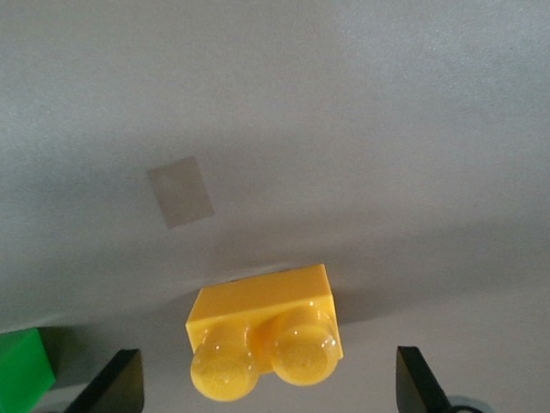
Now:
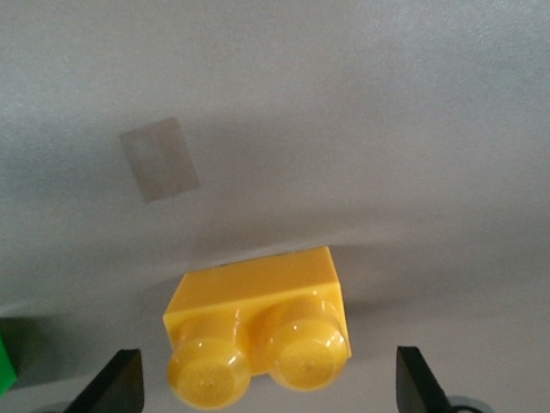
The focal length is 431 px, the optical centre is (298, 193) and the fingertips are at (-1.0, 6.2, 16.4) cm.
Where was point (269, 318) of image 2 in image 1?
[273, 324]
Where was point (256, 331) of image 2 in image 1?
[263, 336]
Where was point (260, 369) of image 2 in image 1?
[267, 367]
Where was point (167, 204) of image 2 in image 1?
[187, 229]
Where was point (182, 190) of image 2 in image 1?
[199, 217]
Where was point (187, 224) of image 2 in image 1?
[204, 246]
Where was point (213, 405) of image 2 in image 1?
[229, 397]
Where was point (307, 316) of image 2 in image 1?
[305, 323]
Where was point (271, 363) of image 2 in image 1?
[276, 362]
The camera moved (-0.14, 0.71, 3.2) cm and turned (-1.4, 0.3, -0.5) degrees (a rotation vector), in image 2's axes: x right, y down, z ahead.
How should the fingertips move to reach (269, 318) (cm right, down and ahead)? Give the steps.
Match in image 1: (273, 324)
Lens distortion: small
With the camera's turn undone = (273, 324) rotated by (1.4, -0.3, 0.5) degrees = (270, 312)
Shift in y = 312 - 318 = -6 px, too small to triangulate
Depth ≈ 15.7 cm
Right of the camera = (x - centre x) * depth / focal length = (269 - 298) * 15.7 / 431 = -1.1 cm
Down from the camera = (y - centre y) * depth / focal length = (318 - 193) * 15.7 / 431 = 4.6 cm
From the fingertips = (right, down, depth) - fingertips = (-1.1, 4.6, 15.7) - (-1.0, 6.2, 16.4) = (-0.1, -1.6, -0.7) cm
Between the fingers? maybe
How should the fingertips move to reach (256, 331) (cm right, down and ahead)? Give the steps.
Match in image 1: (263, 336)
Lens distortion: small
With the camera's turn undone = (263, 336) rotated by (1.4, -0.3, 0.5) degrees = (260, 324)
Shift in y = 324 - 331 = -7 px, too small to triangulate
Depth ≈ 15.9 cm
Right of the camera = (x - centre x) * depth / focal length = (256 - 298) * 15.9 / 431 = -1.5 cm
Down from the camera = (y - centre y) * depth / focal length = (331 - 193) * 15.9 / 431 = 5.1 cm
From the fingertips = (right, down, depth) - fingertips = (-1.5, 5.1, 15.9) - (-1.0, 6.2, 16.4) = (-0.5, -1.1, -0.5) cm
Between the fingers? maybe
